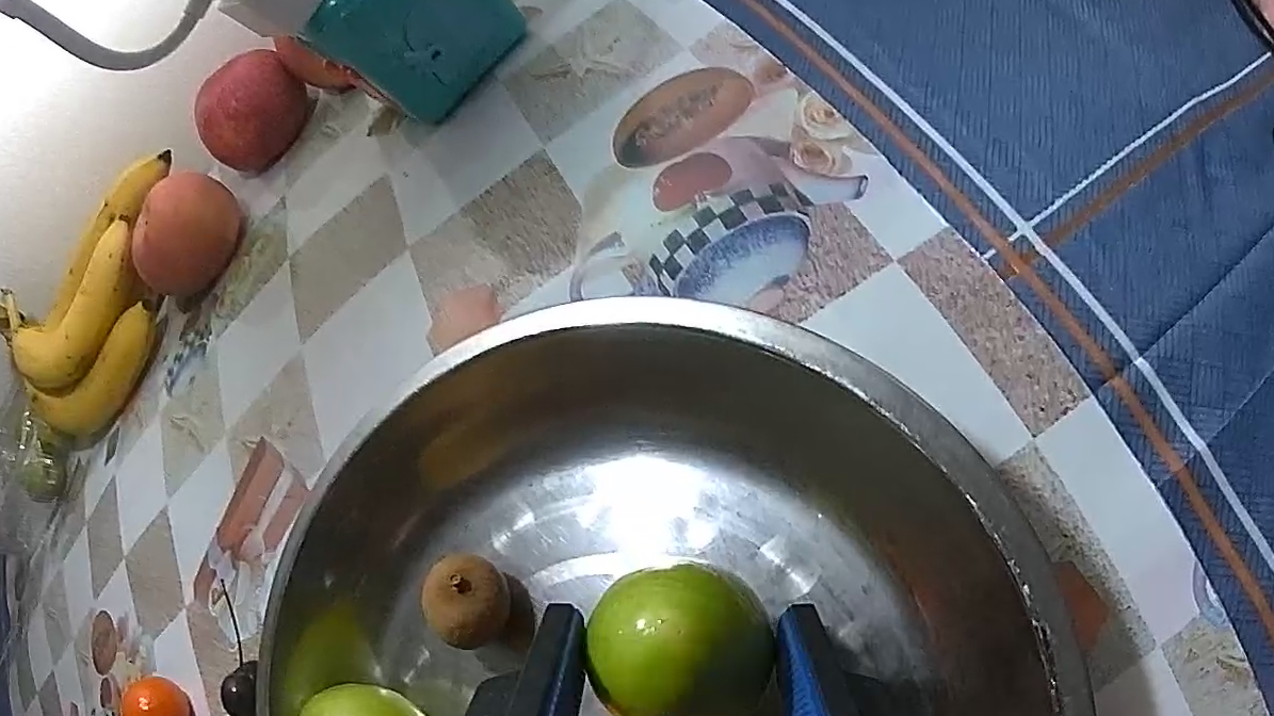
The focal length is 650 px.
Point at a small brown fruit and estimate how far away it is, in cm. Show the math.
Pixel: (466, 596)
Opposite edges: (432, 567), (499, 633)
Size in the image = √((499 − 432)² + (633 − 567)²) = 94 px
True size ≈ 2.6 cm
Depth = focal length × true size ÷ size in the image = 650 × 2.6 ÷ 94 = 18.0 cm
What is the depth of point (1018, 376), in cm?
14.9
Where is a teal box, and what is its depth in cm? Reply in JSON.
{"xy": [419, 14], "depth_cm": 20.9}
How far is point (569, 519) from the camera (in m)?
0.185
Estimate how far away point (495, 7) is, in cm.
23.3
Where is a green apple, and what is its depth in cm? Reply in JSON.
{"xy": [679, 644], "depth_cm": 10.5}
